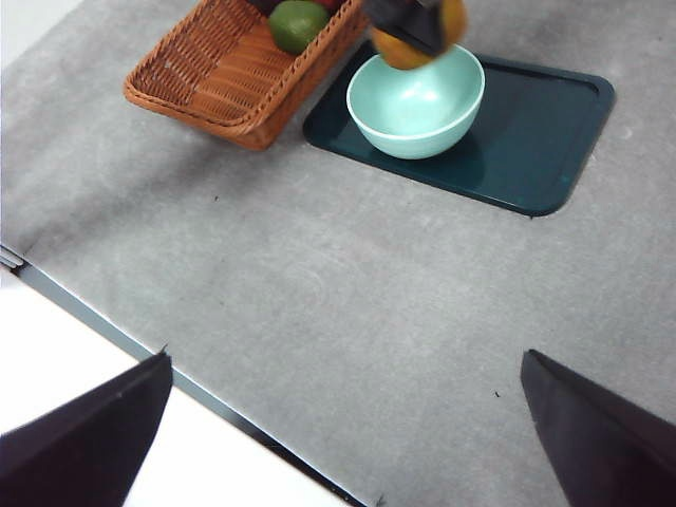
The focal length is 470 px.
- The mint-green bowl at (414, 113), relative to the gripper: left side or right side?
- Hmm, right.
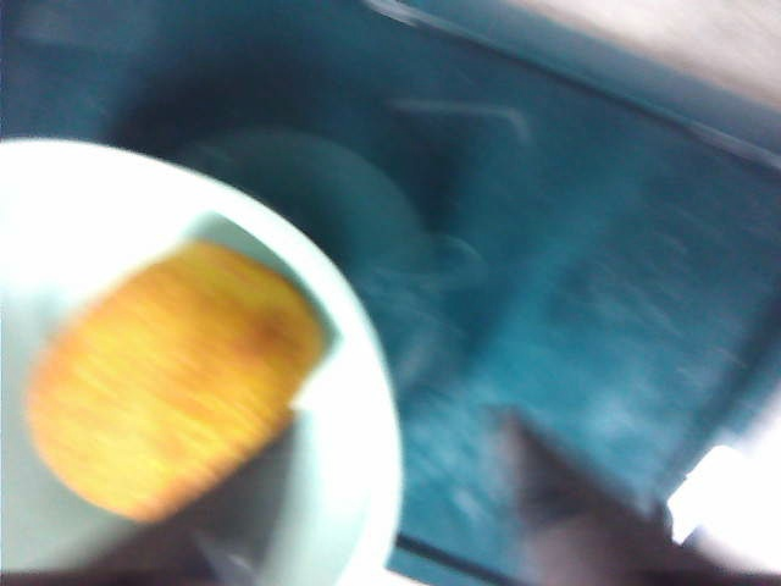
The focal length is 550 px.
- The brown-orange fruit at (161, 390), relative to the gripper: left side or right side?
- Hmm, left.
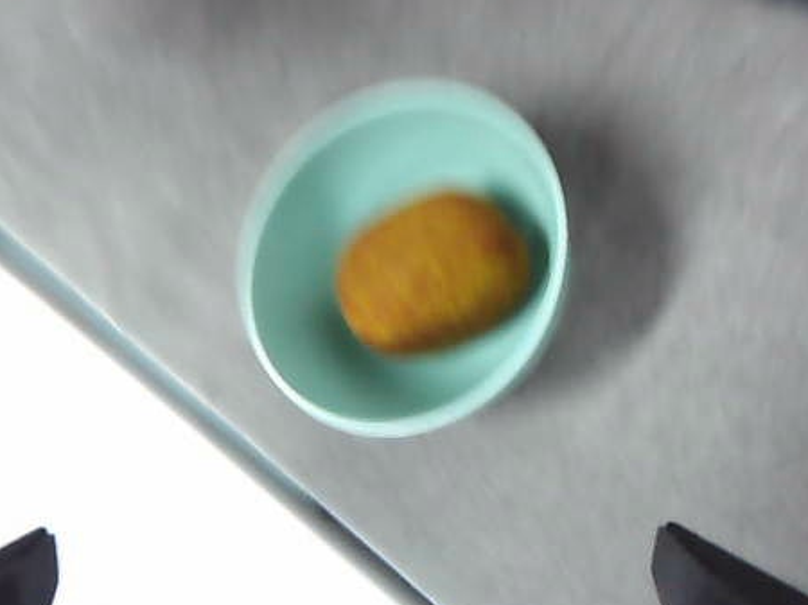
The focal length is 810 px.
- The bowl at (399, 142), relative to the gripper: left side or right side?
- Hmm, right.
